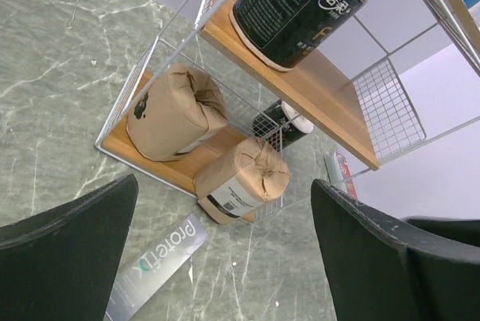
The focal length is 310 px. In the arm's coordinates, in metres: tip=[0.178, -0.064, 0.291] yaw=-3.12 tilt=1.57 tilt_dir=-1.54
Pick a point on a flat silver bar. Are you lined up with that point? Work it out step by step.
Flat silver bar: at (156, 270)
Going straight down, the gripper lands at: (39, 295)
Error right in the image ≈ 0.106 m
Error up in the image ≈ 0.042 m
Image right, in the arm's axes = (cos(yaw), sin(yaw)) = (cos(-3.12), sin(-3.12)) = (-1.000, -0.022)
Image up, in the arm's axes = (-sin(yaw), cos(yaw)) = (0.022, -1.000)
Move = error right × image right + error up × image up = 0.106 × (-1.000, -0.022) + 0.042 × (0.022, -1.000) = (-0.105, -0.044) m
New position = tip + move = (0.178, -0.064) + (-0.105, -0.044) = (0.073, -0.108) m
Length of the move = √((-0.105)² + (-0.044)²) = 0.114 m
Lined up (within 0.02 m)? 0.114 ≥ 0.02, so no
